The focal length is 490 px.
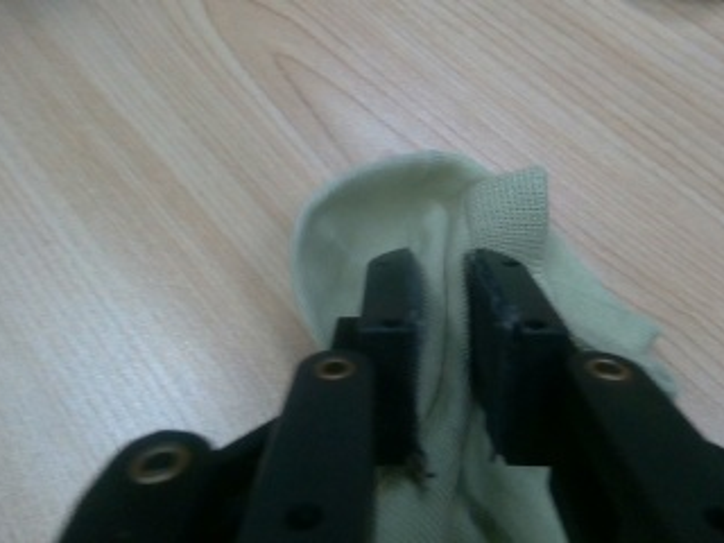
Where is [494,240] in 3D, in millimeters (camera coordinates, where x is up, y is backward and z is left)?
(6, -98, -27)

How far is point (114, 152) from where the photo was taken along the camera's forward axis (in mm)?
137

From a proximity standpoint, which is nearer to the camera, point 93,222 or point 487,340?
point 487,340

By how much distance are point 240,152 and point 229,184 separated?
10 millimetres

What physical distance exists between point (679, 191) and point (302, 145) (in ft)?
0.340

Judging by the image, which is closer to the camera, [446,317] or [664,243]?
[446,317]

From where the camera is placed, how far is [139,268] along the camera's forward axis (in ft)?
0.404

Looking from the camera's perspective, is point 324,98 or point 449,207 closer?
point 449,207

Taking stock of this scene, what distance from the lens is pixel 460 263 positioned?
9.8cm

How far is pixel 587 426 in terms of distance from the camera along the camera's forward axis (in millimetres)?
61

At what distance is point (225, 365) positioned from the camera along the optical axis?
0.113m

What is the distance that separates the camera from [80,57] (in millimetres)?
150

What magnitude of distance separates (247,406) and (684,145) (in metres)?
0.135

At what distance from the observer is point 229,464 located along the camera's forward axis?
62 mm

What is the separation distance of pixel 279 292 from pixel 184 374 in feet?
0.091

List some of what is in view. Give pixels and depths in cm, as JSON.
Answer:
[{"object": "light wooden table", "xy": [84, 227], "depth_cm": 12.8}, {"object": "pale green sock", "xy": [428, 222], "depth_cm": 10.4}]

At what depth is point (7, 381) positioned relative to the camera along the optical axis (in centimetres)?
11.3

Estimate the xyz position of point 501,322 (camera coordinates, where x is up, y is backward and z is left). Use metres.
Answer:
(-0.008, -0.077, -0.022)
